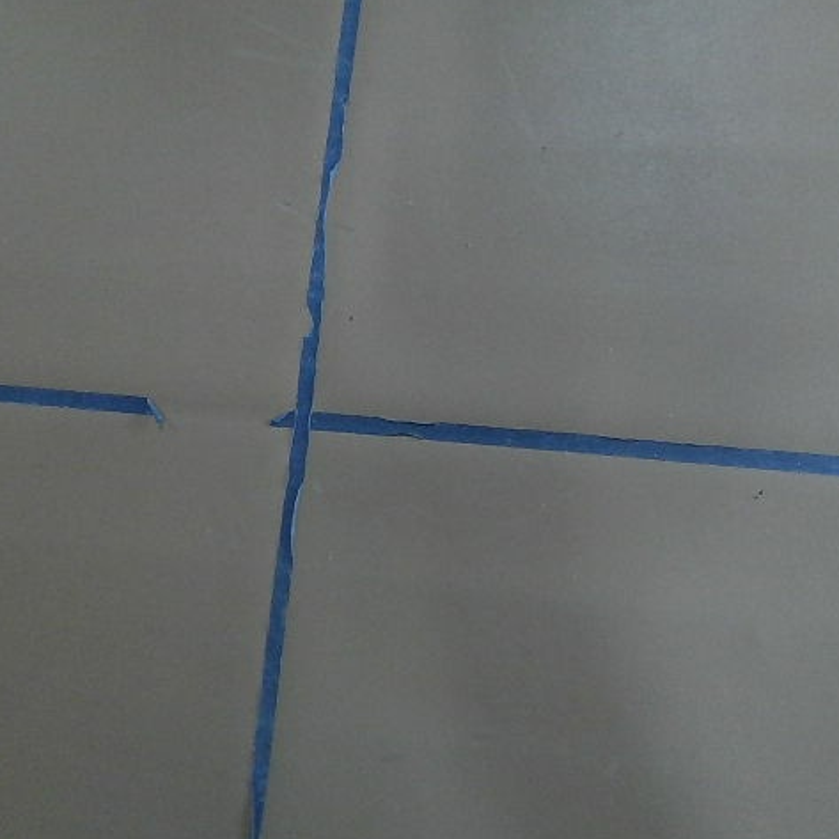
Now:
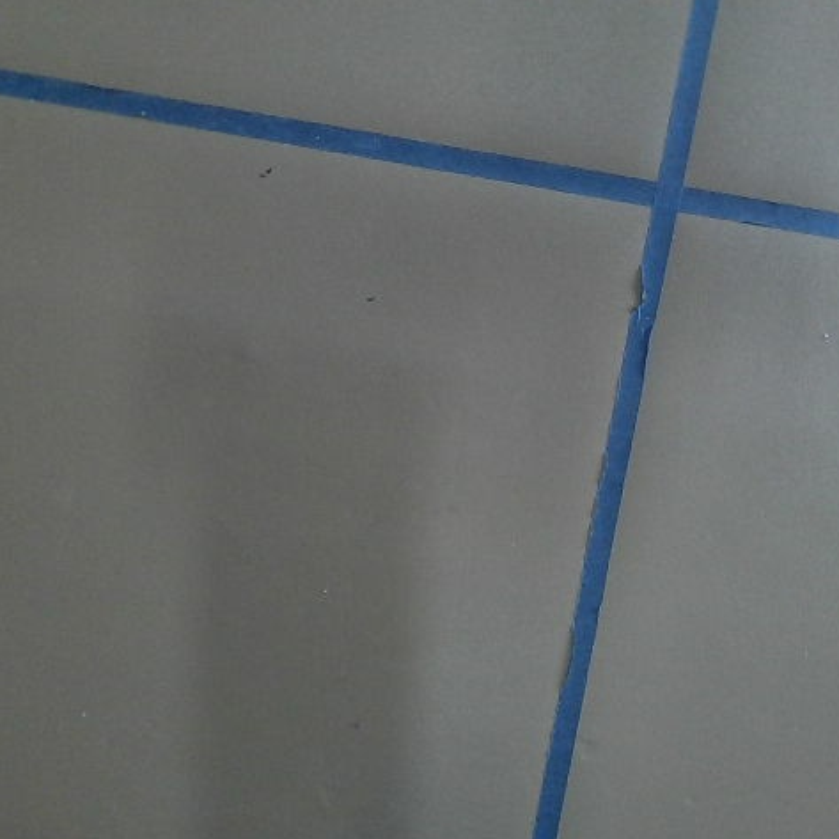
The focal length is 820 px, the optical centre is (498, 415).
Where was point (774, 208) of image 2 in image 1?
out of view
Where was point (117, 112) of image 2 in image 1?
[633, 454]
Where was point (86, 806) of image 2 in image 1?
out of view
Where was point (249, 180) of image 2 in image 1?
[743, 498]
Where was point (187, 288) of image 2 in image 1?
[699, 588]
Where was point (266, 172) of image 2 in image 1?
[756, 491]
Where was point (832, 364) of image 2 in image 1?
out of view
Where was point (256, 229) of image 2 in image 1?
[752, 537]
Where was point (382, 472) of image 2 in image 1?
out of view
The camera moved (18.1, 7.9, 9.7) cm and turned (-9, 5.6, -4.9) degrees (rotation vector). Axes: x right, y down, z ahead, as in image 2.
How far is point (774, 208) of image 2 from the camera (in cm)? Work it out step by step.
Match in image 1: out of view, so can't triangulate
Depth by eye: about 32.5 cm
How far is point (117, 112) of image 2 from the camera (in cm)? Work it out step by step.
Match in image 1: (633, 454)
Lens distortion: small
Without the rotation = (633, 454) rotated by (9, -5.6, 4.9) degrees = (554, 333)
Parallax in x = 554 - 117 = 437 px
Pixels from centre = 554 - 498 = 56 px
Depth = (focal length * move right - pixels from centre * move ahead) / parallax = (820 * 18.1 - 56 * 9.7) / 437 = (14842 - 543.2) / 437 = 14298.8 / 437 = 32.7 cm
